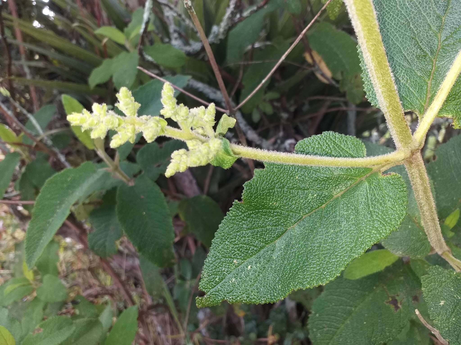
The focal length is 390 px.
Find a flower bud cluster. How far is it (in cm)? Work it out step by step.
Pixel: (119, 122)
Edges: (67, 117), (166, 125)
Apparent size = √((166 - 67)² + (125 - 117)²) = 99 px
Real size ≈ 3.7 cm
Depth = focal length × real size / apparent size = 390 × 3.7 / 99 = 14.6 cm
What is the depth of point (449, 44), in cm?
18.0
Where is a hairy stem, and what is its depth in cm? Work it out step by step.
Pixel: (297, 157)
Edges: (164, 135), (406, 157)
Apparent size = √((406 - 164)² + (157 - 135)²) = 243 px
Real size ≈ 9.6 cm
Depth = focal length × real size / apparent size = 390 × 9.6 / 243 = 15.4 cm
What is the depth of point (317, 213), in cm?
17.7
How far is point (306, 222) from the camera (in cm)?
17.7
